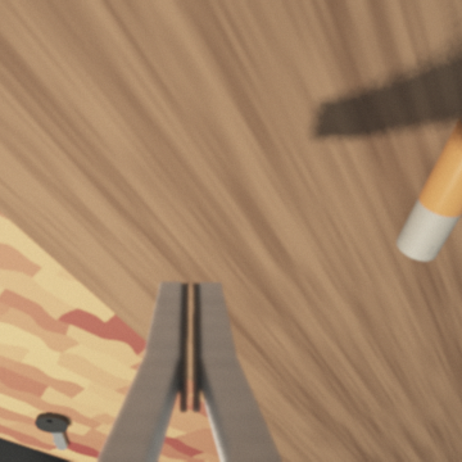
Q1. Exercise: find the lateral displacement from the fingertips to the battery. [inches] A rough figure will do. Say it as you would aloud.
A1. Right: three inches

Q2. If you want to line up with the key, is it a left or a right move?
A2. Left

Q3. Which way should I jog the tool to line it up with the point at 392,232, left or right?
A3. Right

